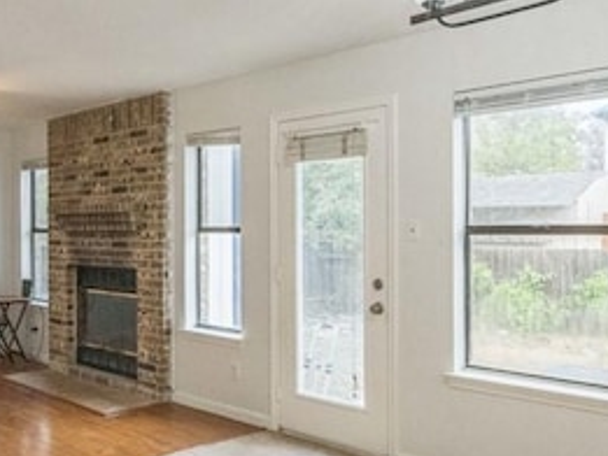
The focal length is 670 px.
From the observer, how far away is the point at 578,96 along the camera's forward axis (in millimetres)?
3439

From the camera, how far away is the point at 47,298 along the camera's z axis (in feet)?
20.9

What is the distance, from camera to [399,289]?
395cm

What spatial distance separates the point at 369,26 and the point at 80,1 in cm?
152

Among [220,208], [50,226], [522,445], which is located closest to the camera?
[522,445]

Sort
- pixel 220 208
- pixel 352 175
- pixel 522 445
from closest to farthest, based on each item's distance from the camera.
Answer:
1. pixel 522 445
2. pixel 352 175
3. pixel 220 208

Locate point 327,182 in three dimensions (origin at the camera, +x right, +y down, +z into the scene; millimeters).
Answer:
(110, -282, 4309)

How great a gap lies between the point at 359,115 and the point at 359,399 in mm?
1684

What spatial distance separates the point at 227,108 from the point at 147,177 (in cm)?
90

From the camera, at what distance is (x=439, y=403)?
3.81 meters

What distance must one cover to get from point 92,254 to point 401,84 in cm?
312

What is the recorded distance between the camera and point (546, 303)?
362 cm

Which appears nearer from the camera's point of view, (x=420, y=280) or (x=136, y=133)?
(x=420, y=280)

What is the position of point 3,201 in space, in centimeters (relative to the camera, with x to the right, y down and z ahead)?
(-325, -29, 680)

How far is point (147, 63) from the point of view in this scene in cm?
422

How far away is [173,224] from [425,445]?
7.79ft

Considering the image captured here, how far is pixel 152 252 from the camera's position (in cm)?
513

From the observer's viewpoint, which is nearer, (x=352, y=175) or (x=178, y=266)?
(x=352, y=175)

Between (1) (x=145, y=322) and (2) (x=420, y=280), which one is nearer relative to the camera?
(2) (x=420, y=280)

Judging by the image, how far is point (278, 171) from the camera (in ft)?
14.8

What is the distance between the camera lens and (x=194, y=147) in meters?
5.05

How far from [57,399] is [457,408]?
119 inches

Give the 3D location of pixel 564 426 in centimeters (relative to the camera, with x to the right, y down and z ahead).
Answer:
(117, 93, 344)
